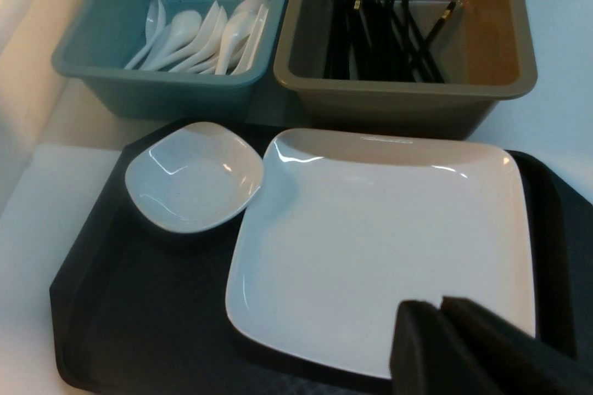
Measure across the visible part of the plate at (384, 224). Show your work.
Real size ≈ 24.5 cm
Opposite edges: (236, 244), (532, 268)
Size in pixels = √((532 − 236)² + (268 − 244)²) = 297 px
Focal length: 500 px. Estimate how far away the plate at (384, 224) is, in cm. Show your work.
Distance from the camera = focal length × real size / size in pixels = 500 × 24.5 / 297 = 41.2 cm
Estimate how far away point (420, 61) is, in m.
0.575
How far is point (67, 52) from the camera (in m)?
0.523
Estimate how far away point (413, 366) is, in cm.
8.9
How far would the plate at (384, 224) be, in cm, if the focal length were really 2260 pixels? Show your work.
Distance from the camera = focal length × real size / size in pixels = 2260 × 24.5 / 297 = 186.4 cm
